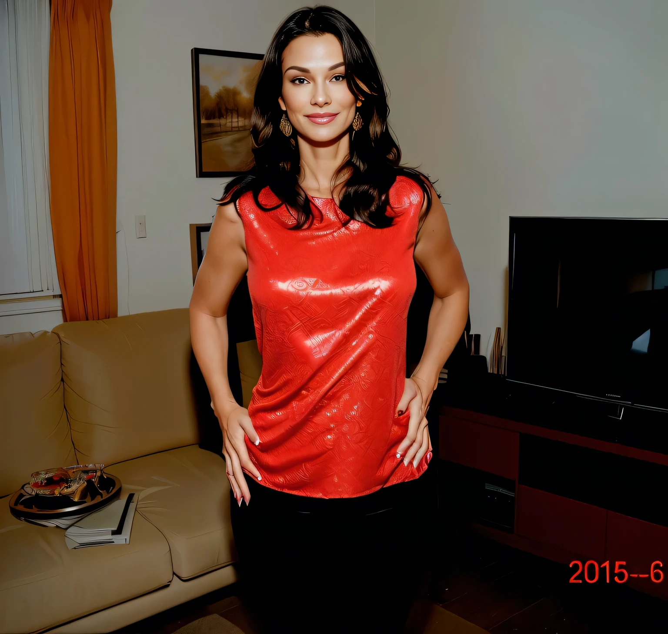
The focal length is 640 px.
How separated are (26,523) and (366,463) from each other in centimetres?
147

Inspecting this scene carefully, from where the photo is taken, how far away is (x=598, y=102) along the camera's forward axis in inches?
99.7

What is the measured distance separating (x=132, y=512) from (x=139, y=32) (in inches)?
81.2

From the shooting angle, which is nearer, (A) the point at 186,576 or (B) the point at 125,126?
(A) the point at 186,576

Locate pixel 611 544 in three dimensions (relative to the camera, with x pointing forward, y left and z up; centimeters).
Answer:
(219, -95, -78)

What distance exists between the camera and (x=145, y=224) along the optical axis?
2967mm

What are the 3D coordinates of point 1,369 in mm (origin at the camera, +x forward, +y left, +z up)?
(2346, 1215, -190)

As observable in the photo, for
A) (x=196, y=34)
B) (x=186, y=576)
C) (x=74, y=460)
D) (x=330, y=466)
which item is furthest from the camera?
(x=196, y=34)

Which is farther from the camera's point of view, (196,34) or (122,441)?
(196,34)

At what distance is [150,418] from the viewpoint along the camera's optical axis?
2.64 metres

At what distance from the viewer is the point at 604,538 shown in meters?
2.21

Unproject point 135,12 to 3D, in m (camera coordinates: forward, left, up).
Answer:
(2.85, 0.88, 1.35)

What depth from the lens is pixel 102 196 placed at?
8.95 ft

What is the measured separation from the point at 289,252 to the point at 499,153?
6.87 ft

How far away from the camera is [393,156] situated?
1.28 meters

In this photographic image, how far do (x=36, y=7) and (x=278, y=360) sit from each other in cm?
222

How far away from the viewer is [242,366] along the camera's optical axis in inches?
112

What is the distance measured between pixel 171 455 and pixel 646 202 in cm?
212

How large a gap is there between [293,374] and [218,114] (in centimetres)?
229

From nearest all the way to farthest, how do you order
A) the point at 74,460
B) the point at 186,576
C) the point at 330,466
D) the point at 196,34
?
the point at 330,466
the point at 186,576
the point at 74,460
the point at 196,34

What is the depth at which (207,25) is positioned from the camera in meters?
3.07

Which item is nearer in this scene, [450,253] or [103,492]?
[450,253]

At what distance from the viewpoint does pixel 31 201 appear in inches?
106
